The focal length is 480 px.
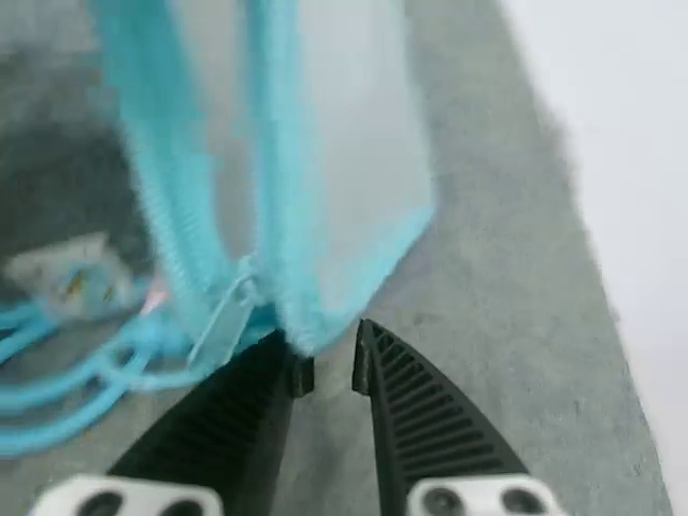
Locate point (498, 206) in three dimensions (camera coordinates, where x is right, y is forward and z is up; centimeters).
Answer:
(9.3, 31.4, 3.3)

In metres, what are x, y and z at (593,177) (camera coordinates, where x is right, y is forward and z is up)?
(0.186, 0.377, 0.062)

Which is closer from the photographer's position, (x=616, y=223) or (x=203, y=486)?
(x=203, y=486)

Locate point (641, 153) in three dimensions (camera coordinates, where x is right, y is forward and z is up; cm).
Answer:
(20.8, 35.2, 7.6)

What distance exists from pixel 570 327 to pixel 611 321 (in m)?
0.057

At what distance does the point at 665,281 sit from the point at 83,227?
0.395m

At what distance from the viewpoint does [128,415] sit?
16.5 centimetres

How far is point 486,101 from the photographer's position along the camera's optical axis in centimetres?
32.7

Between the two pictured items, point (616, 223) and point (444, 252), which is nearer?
point (444, 252)

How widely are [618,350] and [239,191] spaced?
31.7 centimetres

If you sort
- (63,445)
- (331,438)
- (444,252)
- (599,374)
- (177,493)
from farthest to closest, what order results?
(599,374) > (444,252) > (331,438) > (63,445) > (177,493)

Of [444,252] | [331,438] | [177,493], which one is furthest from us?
[444,252]

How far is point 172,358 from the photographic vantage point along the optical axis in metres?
0.176

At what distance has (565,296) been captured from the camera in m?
0.342

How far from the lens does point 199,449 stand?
8.3 centimetres

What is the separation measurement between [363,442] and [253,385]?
0.133m

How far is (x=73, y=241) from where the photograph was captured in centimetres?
16.5

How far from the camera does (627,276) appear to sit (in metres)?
0.391

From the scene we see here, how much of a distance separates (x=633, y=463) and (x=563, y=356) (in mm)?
108

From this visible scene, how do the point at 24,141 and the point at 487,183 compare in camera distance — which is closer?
the point at 24,141

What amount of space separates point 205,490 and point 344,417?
0.495ft

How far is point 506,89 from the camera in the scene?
345 millimetres

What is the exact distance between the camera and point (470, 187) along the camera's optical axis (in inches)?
11.84
